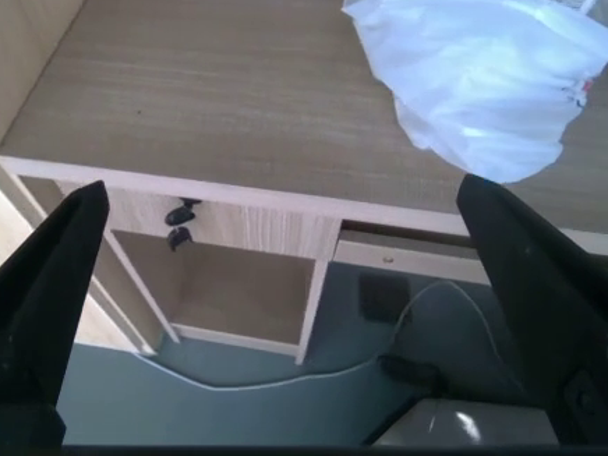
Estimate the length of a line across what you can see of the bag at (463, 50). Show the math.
Real size ≈ 19.7 cm
Edge pixels: (344, 1), (584, 100)
Apparent size = √((584 - 344)² + (100 - 1)²) = 260 px
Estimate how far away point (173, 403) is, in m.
0.91
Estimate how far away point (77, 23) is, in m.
0.48
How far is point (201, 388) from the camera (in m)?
0.92
